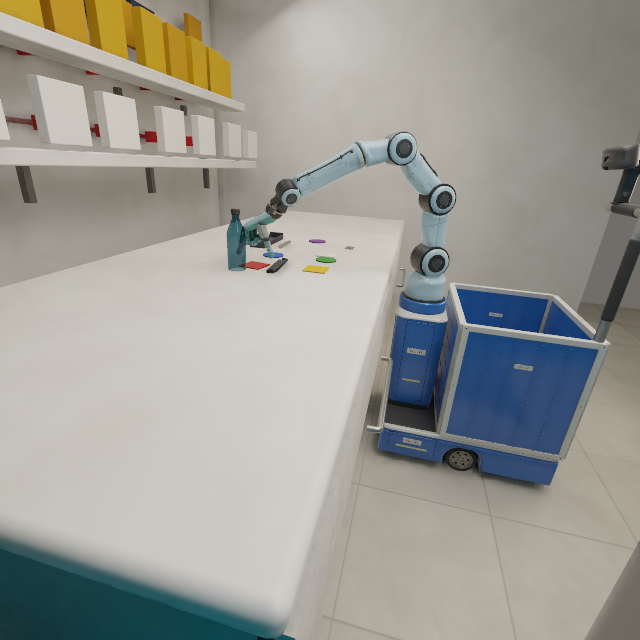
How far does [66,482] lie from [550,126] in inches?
143.12

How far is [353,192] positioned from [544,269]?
182.7 cm

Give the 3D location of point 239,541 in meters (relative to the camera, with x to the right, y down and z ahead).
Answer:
(-0.087, 0.240, 0.401)

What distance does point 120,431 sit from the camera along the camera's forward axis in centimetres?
55.0

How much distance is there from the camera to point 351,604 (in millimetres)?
1084

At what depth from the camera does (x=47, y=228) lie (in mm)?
2036

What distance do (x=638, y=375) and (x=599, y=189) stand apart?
149.3 cm

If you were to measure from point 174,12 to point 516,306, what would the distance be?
316.7 centimetres

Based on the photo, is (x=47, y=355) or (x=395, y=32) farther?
(x=395, y=32)

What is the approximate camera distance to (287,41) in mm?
3104

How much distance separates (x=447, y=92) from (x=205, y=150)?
6.526ft

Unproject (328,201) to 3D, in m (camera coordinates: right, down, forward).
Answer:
(0.080, -1.120, 3.499)

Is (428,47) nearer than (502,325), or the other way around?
(502,325)

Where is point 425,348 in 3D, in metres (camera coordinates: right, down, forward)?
(0.443, 0.120, 1.556)

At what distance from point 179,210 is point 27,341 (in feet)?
8.615

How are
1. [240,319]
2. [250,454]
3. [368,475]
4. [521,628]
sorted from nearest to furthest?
1. [250,454]
2. [240,319]
3. [521,628]
4. [368,475]

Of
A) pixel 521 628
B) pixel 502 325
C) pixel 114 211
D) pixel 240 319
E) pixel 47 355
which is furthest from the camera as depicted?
pixel 114 211

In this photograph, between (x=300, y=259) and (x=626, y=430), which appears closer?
(x=300, y=259)

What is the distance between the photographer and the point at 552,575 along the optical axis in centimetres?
119.5

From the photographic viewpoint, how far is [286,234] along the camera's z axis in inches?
84.22

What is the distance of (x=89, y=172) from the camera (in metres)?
2.244

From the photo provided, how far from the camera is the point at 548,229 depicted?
10.298ft

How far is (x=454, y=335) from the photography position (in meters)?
1.446
